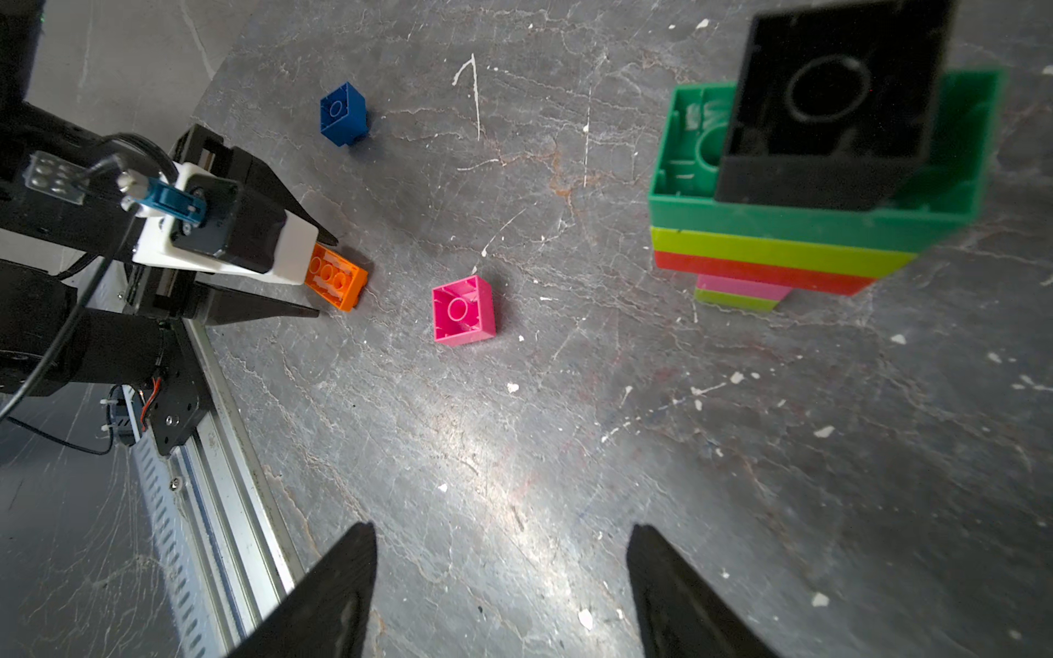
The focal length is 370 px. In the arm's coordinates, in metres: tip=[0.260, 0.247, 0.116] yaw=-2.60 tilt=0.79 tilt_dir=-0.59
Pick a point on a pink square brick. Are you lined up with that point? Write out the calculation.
Pink square brick: at (462, 311)
Spot straight below the gripper: (592, 484)
Gap right in the picture ~ -0.071 m
Gap up in the picture ~ 0.089 m
Picture right, in the arm's axes = (cos(yaw), sin(yaw)) = (cos(-2.60), sin(-2.60)) = (-0.857, -0.516)
Picture up, in the arm's axes = (-sin(yaw), cos(yaw)) = (0.516, -0.857)
Move = gap right * picture right + gap up * picture up = -0.071 * (-0.857, -0.516) + 0.089 * (0.516, -0.857) = (0.107, -0.040) m
Goal = tip + move = (0.260, 0.247) + (0.107, -0.040) = (0.367, 0.207) m
Distance to move = sqrt(0.107**2 + (-0.040)**2) = 0.114 m
Lined up (within 0.02 m)? 0.114 >= 0.02, so no
